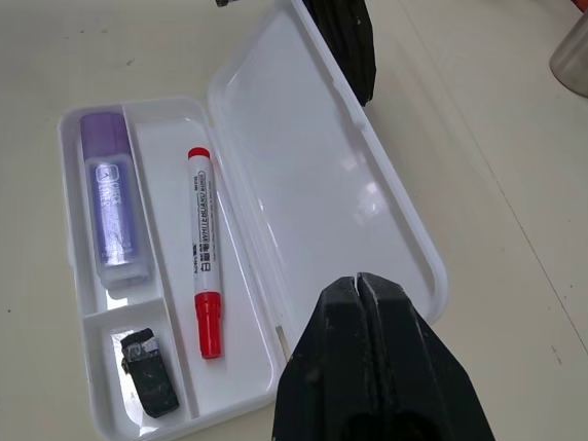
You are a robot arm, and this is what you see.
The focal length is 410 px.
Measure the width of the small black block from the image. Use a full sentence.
The physical width of the small black block comes out to 0.015 meters.
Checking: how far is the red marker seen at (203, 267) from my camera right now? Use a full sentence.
The image puts the red marker seen at (203, 267) at a depth of 0.217 meters.
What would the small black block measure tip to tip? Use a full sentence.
The longest visible dimension of the small black block is 0.040 meters.
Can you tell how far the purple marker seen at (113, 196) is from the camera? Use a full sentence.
The depth of the purple marker seen at (113, 196) is 0.224 meters.
